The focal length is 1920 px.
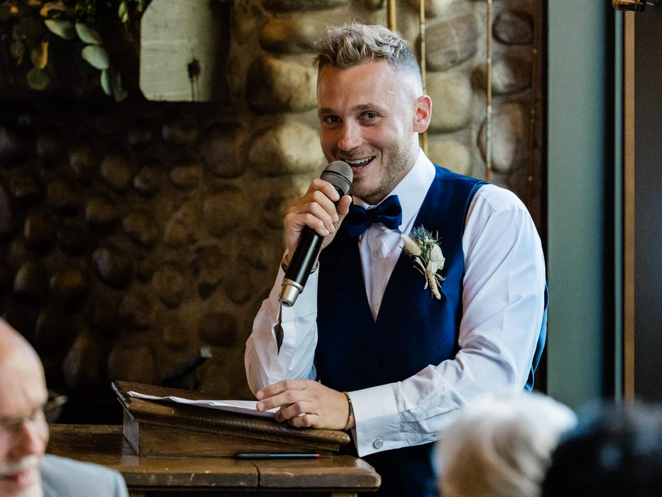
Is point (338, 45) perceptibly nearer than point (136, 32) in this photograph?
Yes

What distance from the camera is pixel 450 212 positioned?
4407 mm

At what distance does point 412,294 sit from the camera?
4205 millimetres

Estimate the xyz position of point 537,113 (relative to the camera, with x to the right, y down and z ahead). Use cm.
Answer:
(66, -43, 609)

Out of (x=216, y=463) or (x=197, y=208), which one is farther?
(x=197, y=208)

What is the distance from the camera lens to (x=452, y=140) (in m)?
6.17

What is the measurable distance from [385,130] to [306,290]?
1.33 ft

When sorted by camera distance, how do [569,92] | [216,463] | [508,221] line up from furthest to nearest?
[569,92] → [508,221] → [216,463]

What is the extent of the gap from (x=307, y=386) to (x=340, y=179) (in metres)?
0.58

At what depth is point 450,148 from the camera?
6153 millimetres

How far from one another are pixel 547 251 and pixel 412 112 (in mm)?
1541

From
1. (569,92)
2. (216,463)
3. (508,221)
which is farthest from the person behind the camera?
(569,92)

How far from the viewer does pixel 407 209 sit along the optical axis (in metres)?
4.50

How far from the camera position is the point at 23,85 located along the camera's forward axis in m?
7.13

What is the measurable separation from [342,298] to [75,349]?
3419mm

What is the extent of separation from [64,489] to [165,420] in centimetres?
103

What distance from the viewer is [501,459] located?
1.81 meters

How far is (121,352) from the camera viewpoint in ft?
24.2

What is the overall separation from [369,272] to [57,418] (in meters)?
2.77

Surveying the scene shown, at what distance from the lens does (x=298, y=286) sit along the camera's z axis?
12.2 ft

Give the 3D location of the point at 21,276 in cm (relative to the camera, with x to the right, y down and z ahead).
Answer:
(-129, 12, 801)

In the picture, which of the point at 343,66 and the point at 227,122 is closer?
the point at 343,66

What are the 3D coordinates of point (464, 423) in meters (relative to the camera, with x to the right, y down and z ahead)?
(0.13, 0.18, 1.92)
